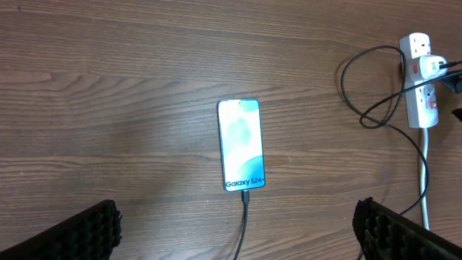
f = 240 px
Along the direction of approach, how far does the phone lie ahead of the tips? 0.276 m.
Left of the end effector or right of it, where's the phone? Right.
